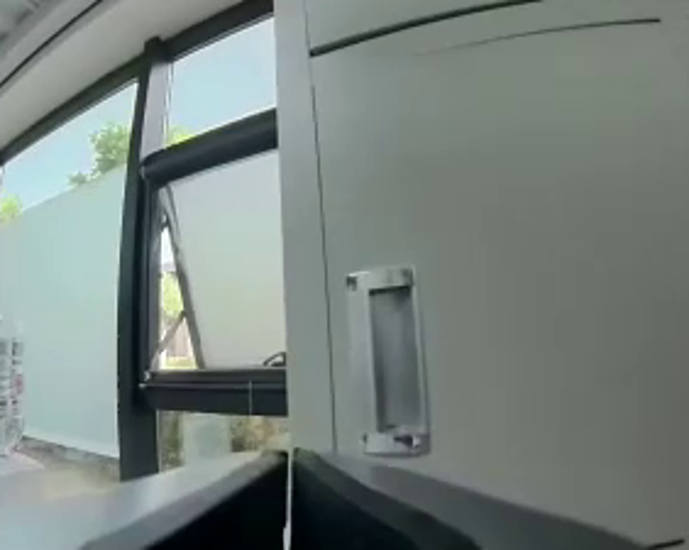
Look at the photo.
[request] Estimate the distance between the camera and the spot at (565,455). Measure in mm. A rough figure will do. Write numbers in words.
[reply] One hundred seventy-three millimetres.
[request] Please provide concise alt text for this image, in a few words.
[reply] Recessed handle on a panel beside windows
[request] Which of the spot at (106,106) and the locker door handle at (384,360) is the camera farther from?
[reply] The spot at (106,106).
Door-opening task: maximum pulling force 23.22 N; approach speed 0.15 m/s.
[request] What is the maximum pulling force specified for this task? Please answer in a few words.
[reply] 23.22 N
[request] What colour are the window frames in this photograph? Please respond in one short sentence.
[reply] The window frames are black.
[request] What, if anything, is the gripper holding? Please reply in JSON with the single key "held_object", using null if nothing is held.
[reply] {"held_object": null}
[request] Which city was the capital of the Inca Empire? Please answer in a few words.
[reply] Cusco
